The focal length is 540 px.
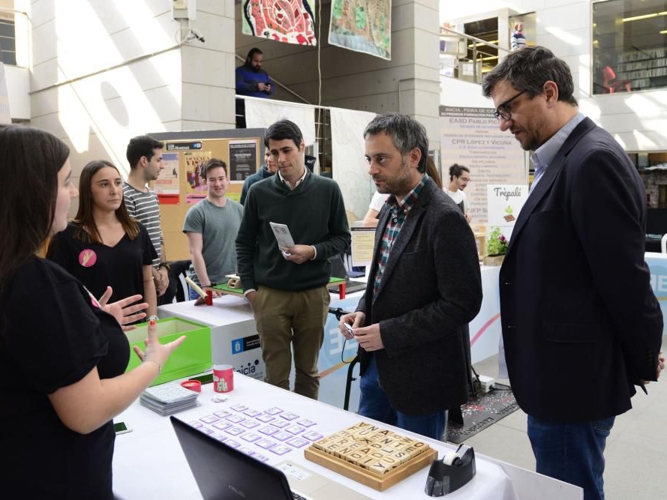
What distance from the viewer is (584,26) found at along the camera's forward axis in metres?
12.7

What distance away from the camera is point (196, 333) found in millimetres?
2019

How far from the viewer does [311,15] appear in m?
6.20

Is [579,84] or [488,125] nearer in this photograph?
[488,125]

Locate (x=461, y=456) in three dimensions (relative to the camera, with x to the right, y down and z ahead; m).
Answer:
(0.28, 0.46, 1.21)

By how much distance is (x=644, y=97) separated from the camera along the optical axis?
12272mm

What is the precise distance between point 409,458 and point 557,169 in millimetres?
833

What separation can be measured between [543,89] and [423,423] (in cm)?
104

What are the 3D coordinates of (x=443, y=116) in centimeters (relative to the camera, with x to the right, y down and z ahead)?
(134, -164, 668)

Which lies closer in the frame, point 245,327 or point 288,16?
point 245,327

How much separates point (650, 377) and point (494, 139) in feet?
19.3

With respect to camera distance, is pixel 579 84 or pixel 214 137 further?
pixel 579 84

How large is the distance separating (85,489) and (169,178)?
14.5ft

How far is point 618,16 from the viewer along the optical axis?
12624 mm

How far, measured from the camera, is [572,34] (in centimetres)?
1286

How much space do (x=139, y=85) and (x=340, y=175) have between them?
9.12 feet

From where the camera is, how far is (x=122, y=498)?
1.21 meters

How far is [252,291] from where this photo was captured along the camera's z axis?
2689mm

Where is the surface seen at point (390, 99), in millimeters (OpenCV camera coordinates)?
(864, -2291, 8266)

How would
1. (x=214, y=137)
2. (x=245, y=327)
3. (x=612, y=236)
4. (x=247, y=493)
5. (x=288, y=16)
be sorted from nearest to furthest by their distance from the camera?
(x=247, y=493)
(x=612, y=236)
(x=245, y=327)
(x=214, y=137)
(x=288, y=16)

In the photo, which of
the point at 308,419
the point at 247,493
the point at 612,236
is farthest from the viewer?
the point at 308,419

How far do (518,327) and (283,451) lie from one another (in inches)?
28.6

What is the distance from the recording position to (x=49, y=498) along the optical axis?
934 millimetres
